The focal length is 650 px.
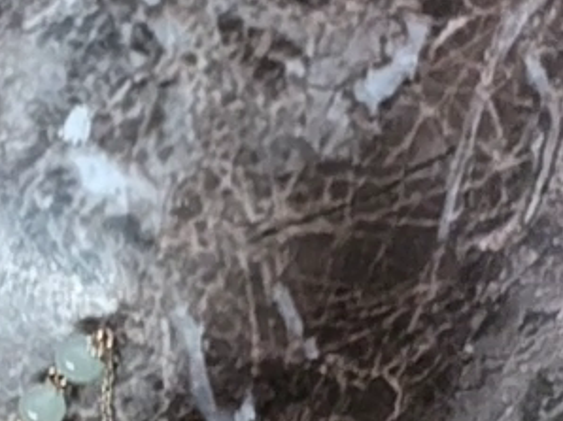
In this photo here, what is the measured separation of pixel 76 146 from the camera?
0.10 metres

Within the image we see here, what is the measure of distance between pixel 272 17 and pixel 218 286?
4.2 cm

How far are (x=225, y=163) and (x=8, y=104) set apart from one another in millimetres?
36

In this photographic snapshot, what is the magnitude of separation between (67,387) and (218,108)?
55mm

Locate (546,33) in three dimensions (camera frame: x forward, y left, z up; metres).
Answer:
(0.092, -0.042, 0.026)

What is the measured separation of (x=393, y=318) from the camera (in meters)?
0.10

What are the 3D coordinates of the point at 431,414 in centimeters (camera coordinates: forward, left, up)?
(10.7, -2.6, -3.5)

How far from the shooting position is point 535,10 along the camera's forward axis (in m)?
0.09

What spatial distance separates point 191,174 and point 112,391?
4.1 centimetres

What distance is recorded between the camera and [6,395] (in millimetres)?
106

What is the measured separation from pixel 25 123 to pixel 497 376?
88mm

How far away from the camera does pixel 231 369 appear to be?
4.11 inches

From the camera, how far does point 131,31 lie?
92mm

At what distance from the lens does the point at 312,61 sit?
9.3cm

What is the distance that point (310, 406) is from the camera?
4.17 inches

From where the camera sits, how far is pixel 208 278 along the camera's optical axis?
0.330ft

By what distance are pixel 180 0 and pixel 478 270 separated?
0.06 metres

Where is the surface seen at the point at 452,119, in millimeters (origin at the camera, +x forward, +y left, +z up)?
(95, -26, 13)
